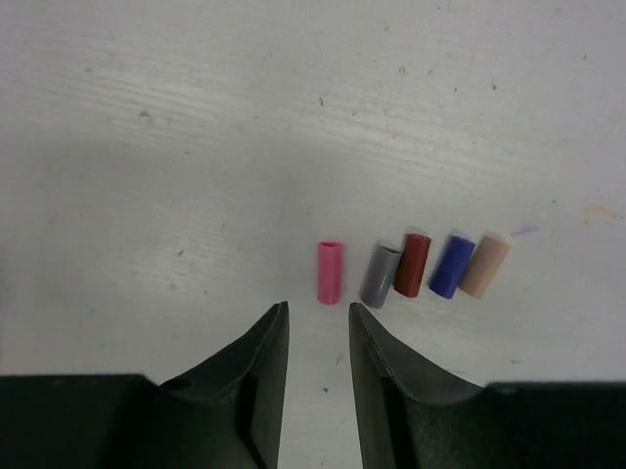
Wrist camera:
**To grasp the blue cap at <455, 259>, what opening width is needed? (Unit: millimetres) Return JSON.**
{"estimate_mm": 12}

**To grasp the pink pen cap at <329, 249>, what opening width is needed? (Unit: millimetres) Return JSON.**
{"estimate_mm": 12}

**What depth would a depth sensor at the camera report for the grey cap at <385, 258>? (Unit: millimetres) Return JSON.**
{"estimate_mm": 190}

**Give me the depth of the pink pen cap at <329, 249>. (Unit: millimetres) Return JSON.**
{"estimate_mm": 190}

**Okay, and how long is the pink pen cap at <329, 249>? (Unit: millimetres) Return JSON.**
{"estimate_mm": 32}

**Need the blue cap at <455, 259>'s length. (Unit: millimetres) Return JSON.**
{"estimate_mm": 30}

